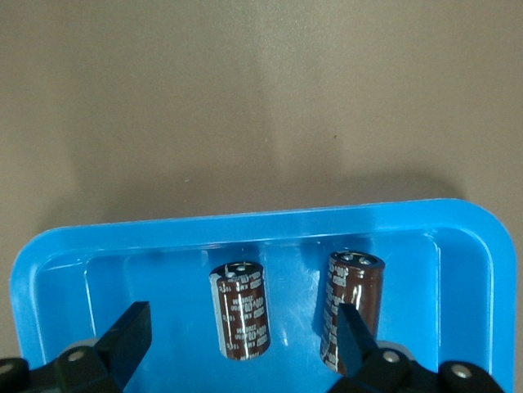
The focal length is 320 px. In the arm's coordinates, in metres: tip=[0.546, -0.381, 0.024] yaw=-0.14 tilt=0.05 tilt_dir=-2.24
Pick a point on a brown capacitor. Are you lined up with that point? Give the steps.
Brown capacitor: at (237, 282)
Where the gripper would land: (244, 319)
Offset right in the picture ≈ -0.003 m
Offset up in the picture ≈ 0.020 m
Picture right, in the arm's axes = (cos(yaw), sin(yaw)) = (cos(-0.14), sin(-0.14)) = (0.990, -0.140)
Picture up, in the arm's axes = (-sin(yaw), cos(yaw)) = (0.140, 0.990)
Move = offset right × picture right + offset up × picture up = -0.003 × (0.990, -0.140) + 0.020 × (0.140, 0.990) = (0.000, 0.020) m
Target = tip + move = (0.546, -0.381) + (0.000, 0.020) = (0.546, -0.361) m
Distance to move = √(0.000² + 0.020²) = 0.02000 m
Lined up (within 0.02 m)? 0.02000 ≥ 0.02, so no
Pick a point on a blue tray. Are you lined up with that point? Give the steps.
Blue tray: at (445, 250)
Where the gripper would land: (244, 319)
Offset right in the picture ≈ 0.115 m
Offset up in the picture ≈ 0.029 m
Picture right, in the arm's axes = (cos(yaw), sin(yaw)) = (cos(-0.14), sin(-0.14)) = (0.990, -0.140)
Picture up, in the arm's axes = (-sin(yaw), cos(yaw)) = (0.140, 0.990)
Move = offset right × picture right + offset up × picture up = 0.115 × (0.990, -0.140) + 0.029 × (0.140, 0.990) = (0.118, 0.013) m
Target = tip + move = (0.546, -0.381) + (0.118, 0.013) = (0.664, -0.368) m
Distance to move = √(0.118² + 0.013²) = 0.119 m
Lined up (within 0.02 m)? 0.119 ≥ 0.02, so no
